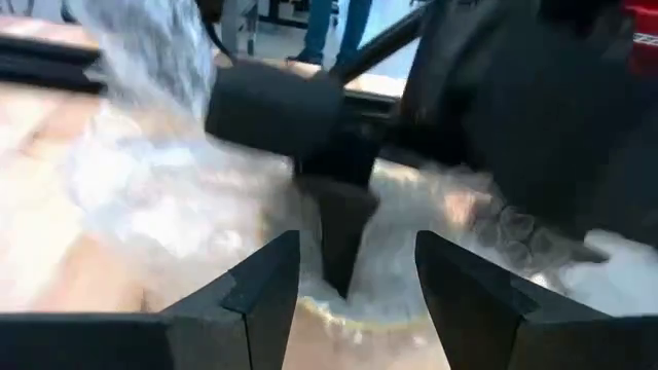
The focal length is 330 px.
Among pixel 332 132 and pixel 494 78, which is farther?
pixel 332 132

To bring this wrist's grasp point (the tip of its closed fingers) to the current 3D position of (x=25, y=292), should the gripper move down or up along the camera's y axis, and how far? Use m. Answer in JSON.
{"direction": "down", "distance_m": 0.045}

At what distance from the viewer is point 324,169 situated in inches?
5.17

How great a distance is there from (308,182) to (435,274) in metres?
0.06

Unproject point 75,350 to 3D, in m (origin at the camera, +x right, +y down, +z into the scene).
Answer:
(-0.027, 0.017, 0.035)

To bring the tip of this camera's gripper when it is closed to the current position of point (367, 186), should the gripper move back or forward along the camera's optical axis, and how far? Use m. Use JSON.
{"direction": "forward", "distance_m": 0.026}

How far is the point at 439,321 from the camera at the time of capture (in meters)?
0.09

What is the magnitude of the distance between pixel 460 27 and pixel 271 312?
0.355 ft

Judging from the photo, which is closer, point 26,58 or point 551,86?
point 551,86

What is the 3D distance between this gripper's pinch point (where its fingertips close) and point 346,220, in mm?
30

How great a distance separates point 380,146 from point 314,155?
0.03m

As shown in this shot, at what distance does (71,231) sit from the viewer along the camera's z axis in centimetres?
24.1

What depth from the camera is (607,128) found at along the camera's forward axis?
8.3 centimetres

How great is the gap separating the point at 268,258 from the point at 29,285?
21.8cm

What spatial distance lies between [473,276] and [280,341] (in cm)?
4.8

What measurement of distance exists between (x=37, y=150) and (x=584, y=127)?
0.39 m

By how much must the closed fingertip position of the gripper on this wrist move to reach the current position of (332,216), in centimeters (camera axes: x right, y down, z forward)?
(-1.0, -0.7, 2.8)

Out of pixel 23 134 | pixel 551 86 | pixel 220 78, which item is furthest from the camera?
pixel 23 134

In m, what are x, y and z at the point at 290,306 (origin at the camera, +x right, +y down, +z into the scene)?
(-0.011, 0.032, 0.090)

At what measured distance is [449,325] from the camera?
0.273 feet

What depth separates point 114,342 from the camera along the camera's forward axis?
34 millimetres

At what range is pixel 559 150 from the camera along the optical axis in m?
0.09

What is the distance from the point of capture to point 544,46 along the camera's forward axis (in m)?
0.08

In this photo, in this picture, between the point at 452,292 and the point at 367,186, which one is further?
the point at 367,186

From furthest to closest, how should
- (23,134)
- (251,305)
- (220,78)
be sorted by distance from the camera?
(23,134)
(220,78)
(251,305)

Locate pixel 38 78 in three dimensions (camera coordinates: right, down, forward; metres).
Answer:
(-0.329, -0.123, 0.369)

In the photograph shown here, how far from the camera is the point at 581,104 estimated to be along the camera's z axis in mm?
81
